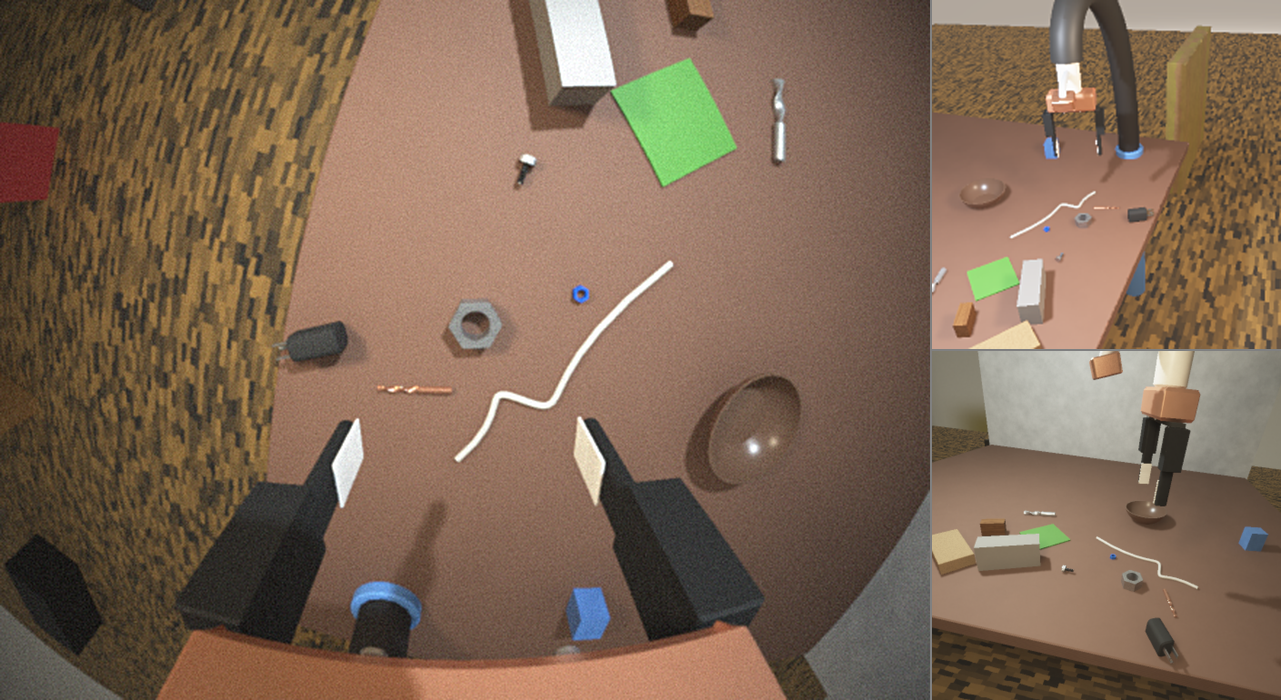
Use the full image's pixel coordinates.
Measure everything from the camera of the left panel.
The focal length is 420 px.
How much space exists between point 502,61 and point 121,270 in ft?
4.193

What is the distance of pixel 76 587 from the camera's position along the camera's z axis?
1373mm

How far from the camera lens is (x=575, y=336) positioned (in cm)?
37.2

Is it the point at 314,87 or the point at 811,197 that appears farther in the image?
the point at 314,87

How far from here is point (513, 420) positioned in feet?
1.298

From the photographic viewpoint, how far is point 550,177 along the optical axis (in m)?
0.332

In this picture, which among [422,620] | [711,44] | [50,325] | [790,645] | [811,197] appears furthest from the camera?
[50,325]

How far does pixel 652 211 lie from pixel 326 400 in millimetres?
351

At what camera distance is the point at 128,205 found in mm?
924

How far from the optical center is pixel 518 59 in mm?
301

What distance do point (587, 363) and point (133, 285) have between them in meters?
1.290

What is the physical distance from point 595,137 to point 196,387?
1222 mm

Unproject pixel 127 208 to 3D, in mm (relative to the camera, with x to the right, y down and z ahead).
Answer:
(-1002, -420, 927)

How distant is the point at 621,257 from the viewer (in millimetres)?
350

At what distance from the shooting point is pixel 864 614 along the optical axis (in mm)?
491

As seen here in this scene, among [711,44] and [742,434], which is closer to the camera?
[711,44]

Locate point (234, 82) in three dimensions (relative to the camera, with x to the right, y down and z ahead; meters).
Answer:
(-0.602, -0.697, 0.839)
